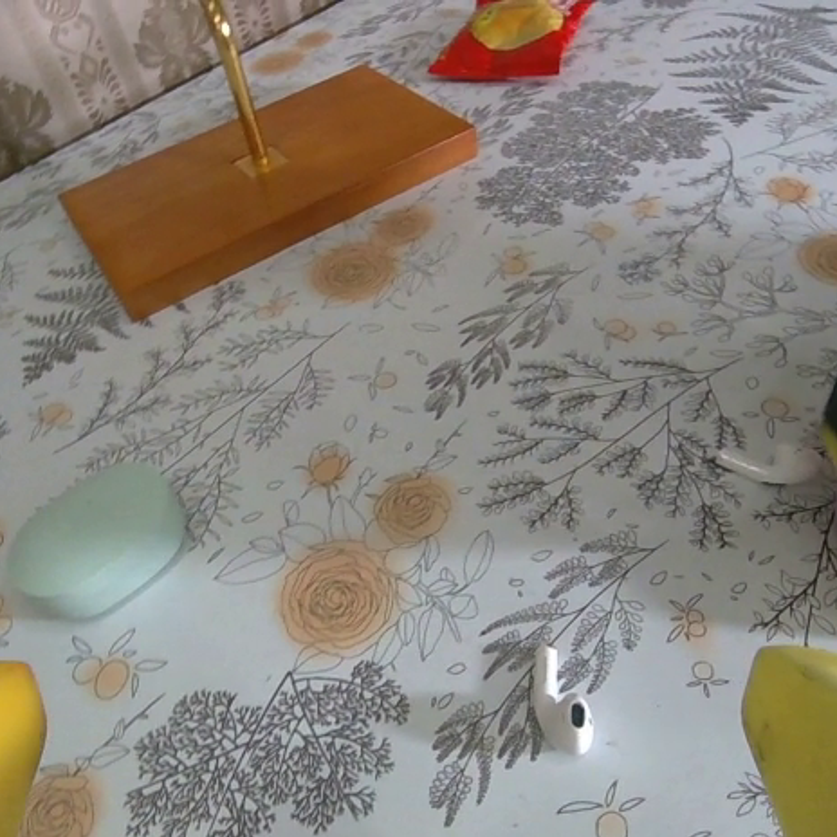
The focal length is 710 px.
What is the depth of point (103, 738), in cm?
21.6
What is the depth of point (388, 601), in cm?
23.2
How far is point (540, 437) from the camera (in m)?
0.265
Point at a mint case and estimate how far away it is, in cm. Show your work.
Position in the image: (98, 538)
Endpoints: (25, 595), (172, 490)
Size in pixels = sqrt((172 - 25)**2 + (595 - 490)**2) = 181 px
True size ~ 5.7 cm
Depth = focal length * true size / size in pixels = 710 * 5.7 / 181 = 22.4 cm
